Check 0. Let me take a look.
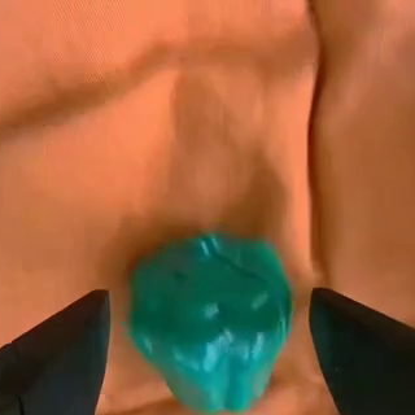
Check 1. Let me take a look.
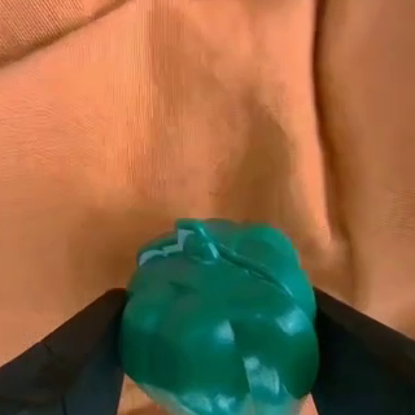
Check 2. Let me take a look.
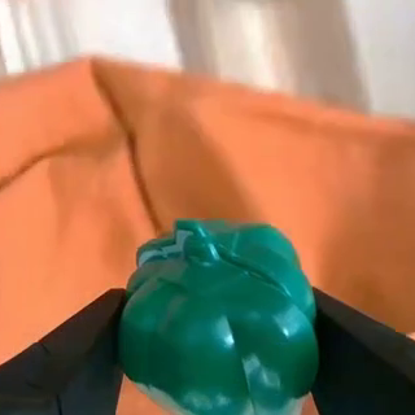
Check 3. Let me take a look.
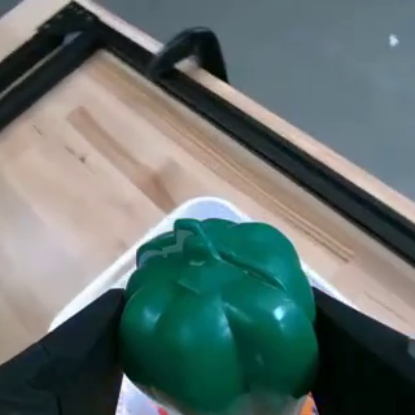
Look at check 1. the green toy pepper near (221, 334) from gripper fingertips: 3.1 centimetres
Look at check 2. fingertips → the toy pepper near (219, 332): 3.1 centimetres
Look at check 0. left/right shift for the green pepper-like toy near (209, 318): 0.2 centimetres to the left
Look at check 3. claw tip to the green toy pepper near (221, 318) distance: 3.0 centimetres
